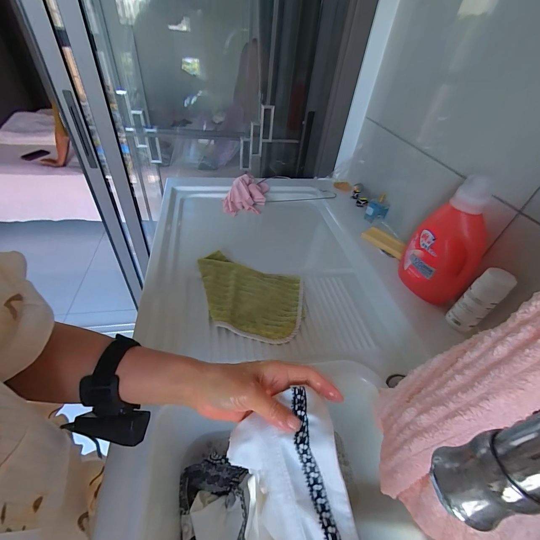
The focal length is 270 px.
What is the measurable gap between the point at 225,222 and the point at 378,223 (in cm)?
52.7

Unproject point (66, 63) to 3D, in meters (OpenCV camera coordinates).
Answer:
(-0.518, -0.526, 0.678)

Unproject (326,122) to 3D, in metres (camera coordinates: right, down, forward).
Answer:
(0.194, -0.506, 0.912)

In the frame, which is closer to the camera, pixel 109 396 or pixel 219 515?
pixel 109 396

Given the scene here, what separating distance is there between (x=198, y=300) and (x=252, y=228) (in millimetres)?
418

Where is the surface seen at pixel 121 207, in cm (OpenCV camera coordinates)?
(-54.5, -22.7, 97.6)

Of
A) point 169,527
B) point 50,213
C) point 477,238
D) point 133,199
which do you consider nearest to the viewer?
point 169,527

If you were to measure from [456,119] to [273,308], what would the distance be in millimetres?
1369

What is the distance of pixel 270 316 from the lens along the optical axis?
528mm

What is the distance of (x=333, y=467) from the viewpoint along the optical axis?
232 mm

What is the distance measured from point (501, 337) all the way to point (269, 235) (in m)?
0.807

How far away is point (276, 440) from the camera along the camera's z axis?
0.812 ft

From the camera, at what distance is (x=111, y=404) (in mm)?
274

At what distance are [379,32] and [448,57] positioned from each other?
35.5 centimetres

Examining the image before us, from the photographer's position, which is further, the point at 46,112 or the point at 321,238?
the point at 46,112

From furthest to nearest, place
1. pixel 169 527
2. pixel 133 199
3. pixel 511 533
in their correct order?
1. pixel 133 199
2. pixel 169 527
3. pixel 511 533

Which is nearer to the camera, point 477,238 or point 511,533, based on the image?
point 511,533

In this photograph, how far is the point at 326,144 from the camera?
92.1cm

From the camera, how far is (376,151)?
0.844m

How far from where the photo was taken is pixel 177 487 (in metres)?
0.415

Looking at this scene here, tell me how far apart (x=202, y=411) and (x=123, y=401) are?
0.084 meters

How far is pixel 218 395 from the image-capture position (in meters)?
0.251

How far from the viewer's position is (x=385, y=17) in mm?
724
